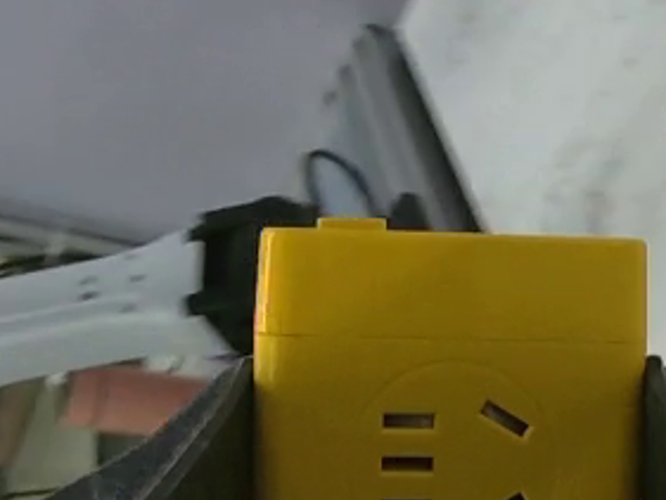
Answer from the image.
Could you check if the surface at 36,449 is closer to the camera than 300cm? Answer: no
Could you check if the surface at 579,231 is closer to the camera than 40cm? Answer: no
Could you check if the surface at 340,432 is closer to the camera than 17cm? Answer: yes
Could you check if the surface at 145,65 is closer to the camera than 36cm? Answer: no
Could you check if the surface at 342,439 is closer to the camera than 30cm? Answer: yes
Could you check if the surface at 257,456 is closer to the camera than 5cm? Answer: no
